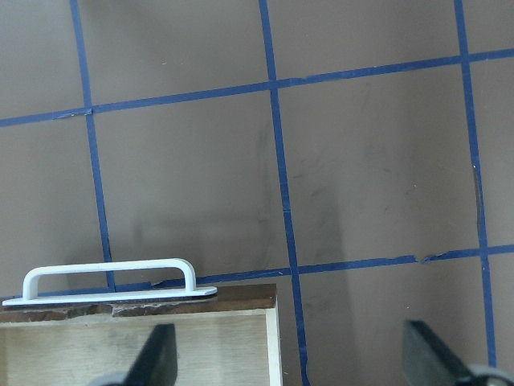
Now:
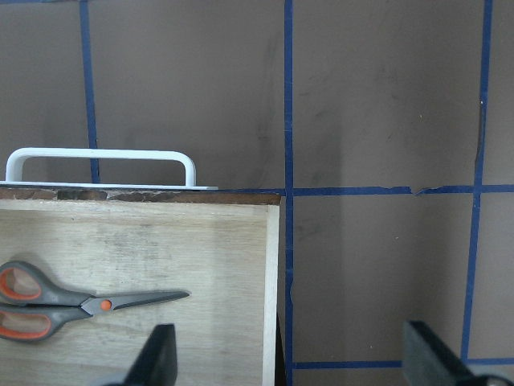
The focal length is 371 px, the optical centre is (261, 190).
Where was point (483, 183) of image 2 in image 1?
[489, 245]
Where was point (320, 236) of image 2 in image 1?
[329, 311]
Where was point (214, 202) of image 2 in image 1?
[211, 310]
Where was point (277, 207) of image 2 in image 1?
[273, 309]
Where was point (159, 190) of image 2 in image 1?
[159, 302]
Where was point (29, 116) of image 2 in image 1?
[47, 220]
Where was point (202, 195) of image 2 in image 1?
[199, 305]
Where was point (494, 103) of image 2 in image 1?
[487, 165]
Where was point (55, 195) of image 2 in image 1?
[65, 315]
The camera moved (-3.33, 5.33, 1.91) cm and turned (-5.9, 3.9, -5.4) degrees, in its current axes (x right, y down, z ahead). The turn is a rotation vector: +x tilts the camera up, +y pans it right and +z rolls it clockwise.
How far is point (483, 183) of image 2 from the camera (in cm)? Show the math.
Match in image 1: (489, 245)
Lens distortion: small
With the camera's turn undone = (489, 245) rotated by (5.9, -3.9, 5.4) degrees = (449, 224)
Shift in y = 224 - 183 = 41 px
Pixels from centre = 224 - 190 = 34 px
Depth = (focal length · move down - pixels from centre · move ahead) / shift = (371 · 5.33 - 34 · 1.91) / 41 = (1977.43 - 64.94) / 41 = 1912.49 / 41 = 46.6 cm
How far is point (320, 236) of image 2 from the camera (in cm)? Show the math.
Match in image 1: (329, 311)
Lens distortion: small
With the camera's turn undone = (329, 311) rotated by (5.9, -3.9, 5.4) degrees = (292, 274)
Shift in y = 274 - 236 = 38 px
Pixels from centre = 274 - 190 = 84 px
Depth = (focal length · move down - pixels from centre · move ahead) / shift = (371 · 5.33 - 84 · 1.91) / 38 = (1977.43 - 160.44) / 38 = 1816.99 / 38 = 47.8 cm
